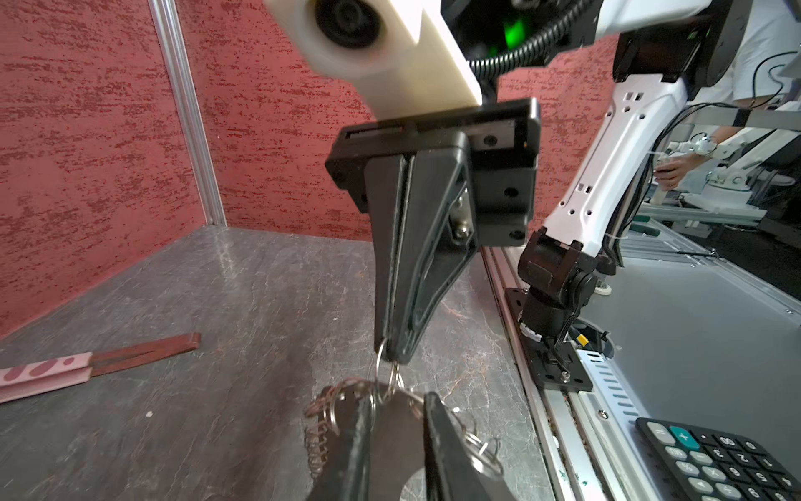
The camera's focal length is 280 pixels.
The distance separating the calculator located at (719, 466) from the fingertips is 38.1 cm.
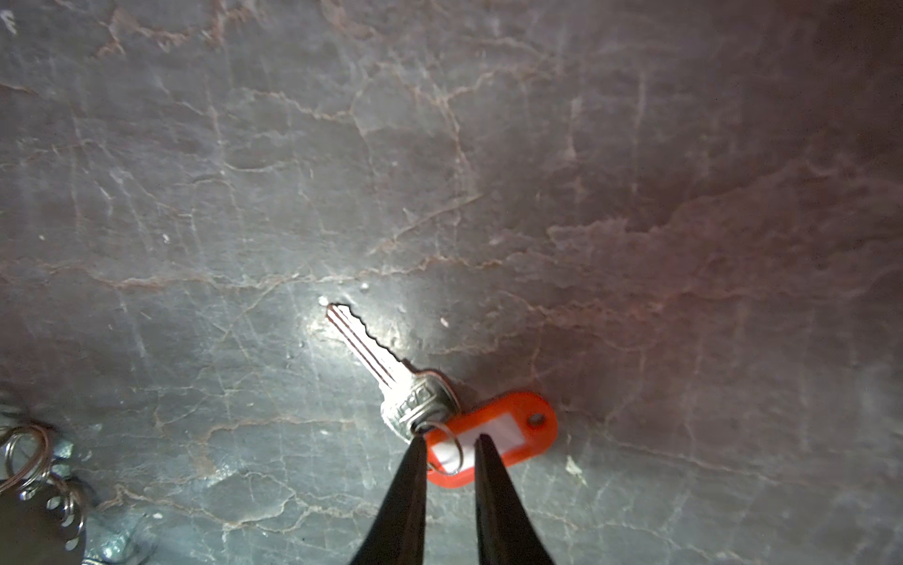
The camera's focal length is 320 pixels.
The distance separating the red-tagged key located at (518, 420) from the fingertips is 2.6 cm.
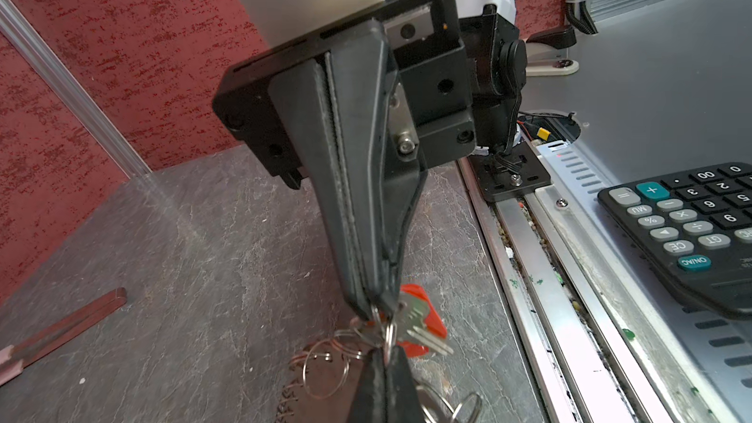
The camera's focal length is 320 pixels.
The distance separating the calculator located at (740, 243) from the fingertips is 26.3 cm.
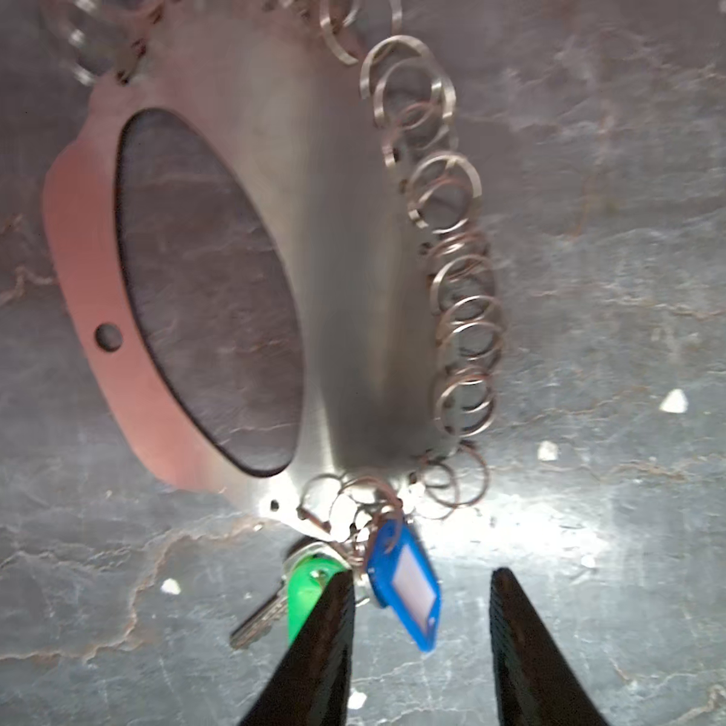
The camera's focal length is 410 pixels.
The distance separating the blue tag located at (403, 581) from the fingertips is 4.2 cm.
